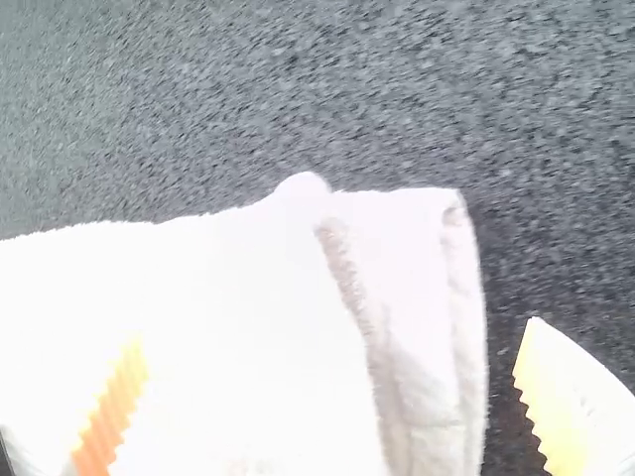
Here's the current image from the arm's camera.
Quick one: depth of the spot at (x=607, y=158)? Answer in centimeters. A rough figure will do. 10 centimeters
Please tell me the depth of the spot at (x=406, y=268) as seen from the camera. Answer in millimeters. 114 millimeters
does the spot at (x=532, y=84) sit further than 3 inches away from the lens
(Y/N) Y
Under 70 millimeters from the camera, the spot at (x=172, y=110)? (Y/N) N
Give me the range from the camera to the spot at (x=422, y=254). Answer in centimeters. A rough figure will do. 11 centimeters
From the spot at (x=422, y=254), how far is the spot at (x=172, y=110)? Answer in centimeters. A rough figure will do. 9 centimeters
